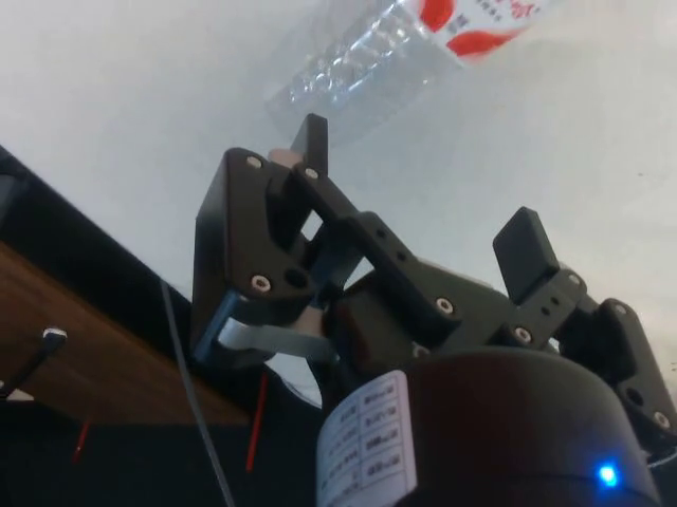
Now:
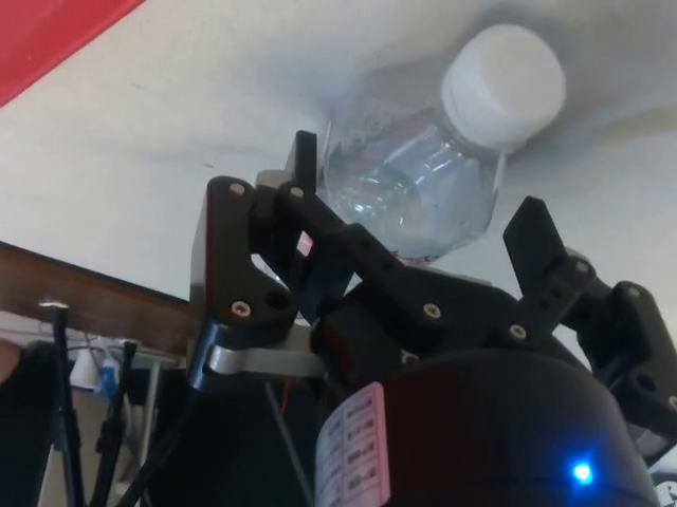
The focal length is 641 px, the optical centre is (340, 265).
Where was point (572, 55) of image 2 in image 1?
out of view
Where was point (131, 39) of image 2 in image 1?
out of view
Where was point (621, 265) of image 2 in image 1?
[567, 177]
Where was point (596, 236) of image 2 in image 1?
[569, 126]
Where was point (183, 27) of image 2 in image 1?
out of view
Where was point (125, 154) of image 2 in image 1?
out of view
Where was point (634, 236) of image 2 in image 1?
[599, 129]
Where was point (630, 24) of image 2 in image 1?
out of view
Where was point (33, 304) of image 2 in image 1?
out of view
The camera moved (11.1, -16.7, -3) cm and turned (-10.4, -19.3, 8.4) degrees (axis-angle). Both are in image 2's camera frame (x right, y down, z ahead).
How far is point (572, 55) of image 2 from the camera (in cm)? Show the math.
In image 1: out of view, so can't triangulate
Depth by eye ~ 21.1 cm
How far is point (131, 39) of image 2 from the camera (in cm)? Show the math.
In image 1: out of view, so can't triangulate
Depth by eye ~ 23.4 cm
